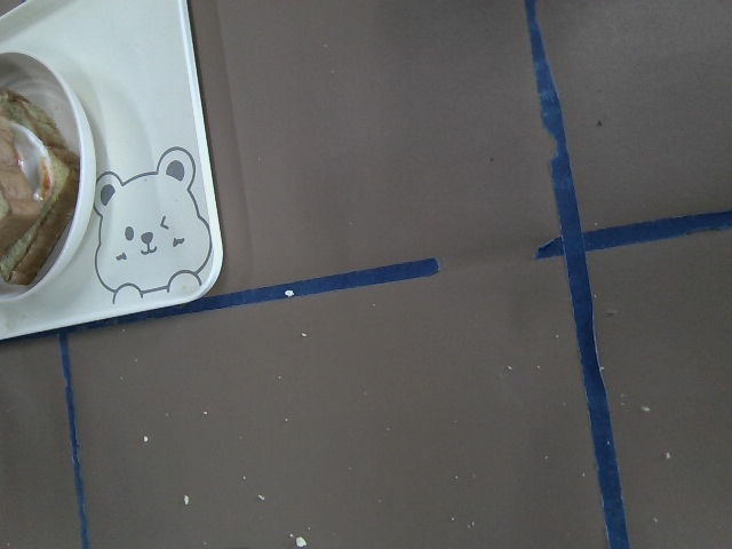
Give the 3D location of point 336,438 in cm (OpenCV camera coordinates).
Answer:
(-1.9, 10.3, 32.8)

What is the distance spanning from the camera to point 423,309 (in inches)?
11.96

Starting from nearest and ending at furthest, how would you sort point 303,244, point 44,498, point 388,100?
point 388,100 < point 303,244 < point 44,498

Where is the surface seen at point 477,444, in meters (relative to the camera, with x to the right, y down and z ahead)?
(0.061, 0.095, 0.291)

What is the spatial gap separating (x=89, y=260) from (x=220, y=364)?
0.15 m

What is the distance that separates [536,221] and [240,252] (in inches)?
7.57

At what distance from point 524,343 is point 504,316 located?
17 millimetres

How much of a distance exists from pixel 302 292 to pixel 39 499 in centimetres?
31.8

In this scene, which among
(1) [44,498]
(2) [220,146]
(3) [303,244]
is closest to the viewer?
(3) [303,244]

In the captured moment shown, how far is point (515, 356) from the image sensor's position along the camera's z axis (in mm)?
282

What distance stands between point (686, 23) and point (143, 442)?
42.8 centimetres

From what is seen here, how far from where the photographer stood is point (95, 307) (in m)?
0.41

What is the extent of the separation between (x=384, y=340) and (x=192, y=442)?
169 millimetres

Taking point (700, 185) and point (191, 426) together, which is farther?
point (191, 426)

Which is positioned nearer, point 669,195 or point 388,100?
point 669,195

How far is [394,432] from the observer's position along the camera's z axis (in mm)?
312

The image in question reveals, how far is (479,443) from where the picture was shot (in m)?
0.29

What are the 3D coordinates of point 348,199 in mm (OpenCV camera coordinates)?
(-12, -45, 323)

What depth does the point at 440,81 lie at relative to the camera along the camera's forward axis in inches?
11.76

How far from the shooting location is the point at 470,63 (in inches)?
11.47

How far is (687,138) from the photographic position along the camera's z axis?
0.25m

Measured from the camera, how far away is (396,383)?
0.31m
